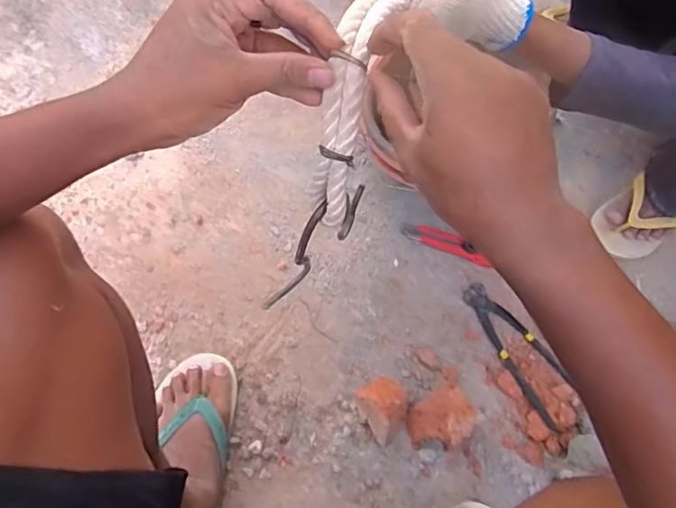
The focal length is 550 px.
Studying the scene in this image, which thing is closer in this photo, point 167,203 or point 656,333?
point 656,333

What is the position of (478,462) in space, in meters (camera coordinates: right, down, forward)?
(0.189, 0.275, 0.761)

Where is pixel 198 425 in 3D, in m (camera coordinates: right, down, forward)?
(-0.169, 0.207, 0.704)

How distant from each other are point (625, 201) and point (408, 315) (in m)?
0.370

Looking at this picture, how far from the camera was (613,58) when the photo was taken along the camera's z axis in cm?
43.3

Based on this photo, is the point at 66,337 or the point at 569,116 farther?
the point at 569,116

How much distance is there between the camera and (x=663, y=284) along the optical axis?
2.640ft

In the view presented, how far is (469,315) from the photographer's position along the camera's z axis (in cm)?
75.1

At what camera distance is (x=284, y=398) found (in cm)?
77.4

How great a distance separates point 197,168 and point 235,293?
0.207 meters

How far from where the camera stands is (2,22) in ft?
3.042

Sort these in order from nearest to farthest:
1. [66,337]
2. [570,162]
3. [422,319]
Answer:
1. [66,337]
2. [422,319]
3. [570,162]

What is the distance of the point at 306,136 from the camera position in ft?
2.851

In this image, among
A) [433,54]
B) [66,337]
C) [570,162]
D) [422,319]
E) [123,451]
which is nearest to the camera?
[433,54]

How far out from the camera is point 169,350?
78.0 centimetres

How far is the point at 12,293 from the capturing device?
12.88 inches

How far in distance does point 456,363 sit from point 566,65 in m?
0.417

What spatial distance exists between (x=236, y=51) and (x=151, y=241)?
0.579 meters

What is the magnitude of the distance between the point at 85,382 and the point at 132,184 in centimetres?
52.1

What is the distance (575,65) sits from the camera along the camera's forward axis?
44.8cm

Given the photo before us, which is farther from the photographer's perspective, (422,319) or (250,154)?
(250,154)

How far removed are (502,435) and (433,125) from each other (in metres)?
0.611

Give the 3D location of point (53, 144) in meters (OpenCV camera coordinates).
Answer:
(-0.152, -0.059, 0.295)
